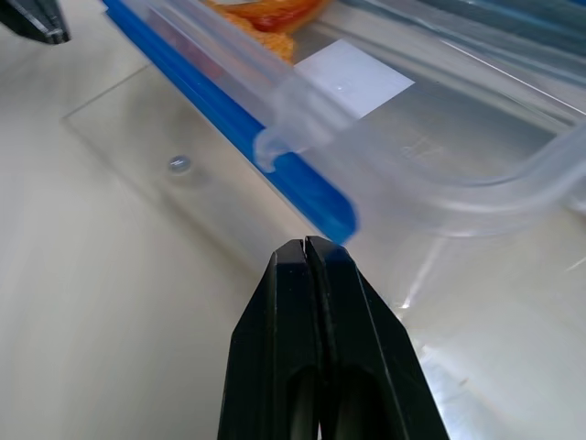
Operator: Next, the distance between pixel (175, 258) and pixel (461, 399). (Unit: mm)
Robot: I'd say 124 millimeters.
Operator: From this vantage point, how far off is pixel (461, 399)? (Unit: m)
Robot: About 0.117 meters.
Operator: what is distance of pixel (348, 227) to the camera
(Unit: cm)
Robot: Maybe 10.1 centimeters.
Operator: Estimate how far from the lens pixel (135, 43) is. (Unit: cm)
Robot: Approximately 15.0 centimeters.
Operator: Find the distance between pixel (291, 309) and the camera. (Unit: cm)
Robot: Looks like 6.5 centimeters.
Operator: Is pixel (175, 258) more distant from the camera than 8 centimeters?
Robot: yes
